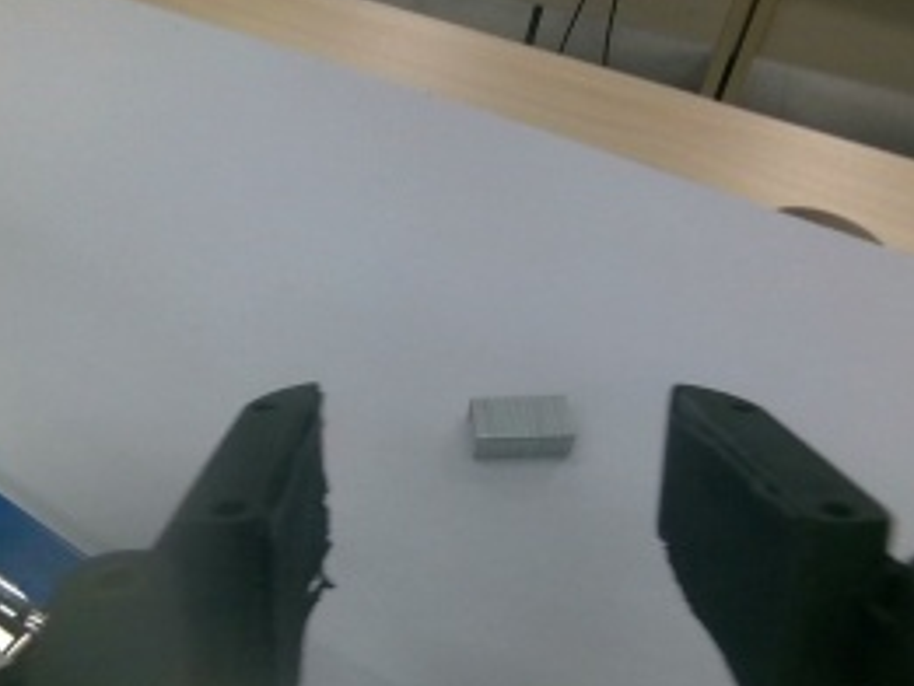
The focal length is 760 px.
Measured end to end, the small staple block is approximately 0.024 m.
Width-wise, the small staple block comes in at 0.014 m.
